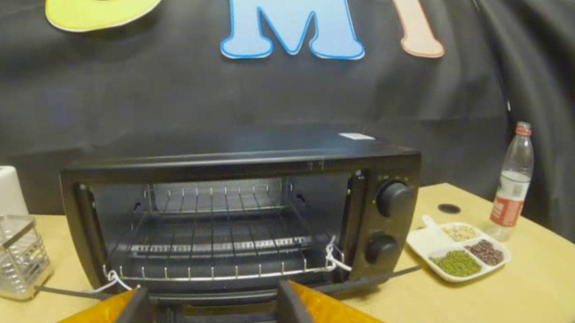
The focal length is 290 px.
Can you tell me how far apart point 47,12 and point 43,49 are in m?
0.11

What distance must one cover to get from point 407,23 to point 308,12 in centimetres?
32.2

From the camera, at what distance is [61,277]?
0.970 feet

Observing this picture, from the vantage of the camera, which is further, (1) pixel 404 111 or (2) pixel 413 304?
(1) pixel 404 111

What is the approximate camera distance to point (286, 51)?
593 millimetres

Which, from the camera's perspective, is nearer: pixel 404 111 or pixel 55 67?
pixel 55 67

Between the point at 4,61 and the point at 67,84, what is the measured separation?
19.7cm

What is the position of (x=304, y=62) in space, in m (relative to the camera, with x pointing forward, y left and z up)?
(0.607, -0.047, 0.249)

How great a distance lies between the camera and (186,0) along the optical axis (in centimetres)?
50.5

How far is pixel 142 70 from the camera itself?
507 millimetres

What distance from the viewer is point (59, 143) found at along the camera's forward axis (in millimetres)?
471

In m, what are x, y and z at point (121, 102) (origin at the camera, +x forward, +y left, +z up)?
(0.506, 0.336, 0.143)

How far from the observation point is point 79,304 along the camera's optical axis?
25.3 centimetres

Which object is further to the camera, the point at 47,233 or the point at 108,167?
the point at 47,233

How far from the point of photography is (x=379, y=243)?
273mm

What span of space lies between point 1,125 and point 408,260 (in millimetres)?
864

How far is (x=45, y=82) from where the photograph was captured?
426 millimetres

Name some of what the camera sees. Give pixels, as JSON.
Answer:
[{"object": "electric oven", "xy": [241, 218]}, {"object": "wire rack", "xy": [214, 253]}, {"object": "wire basket", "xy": [13, 253]}]
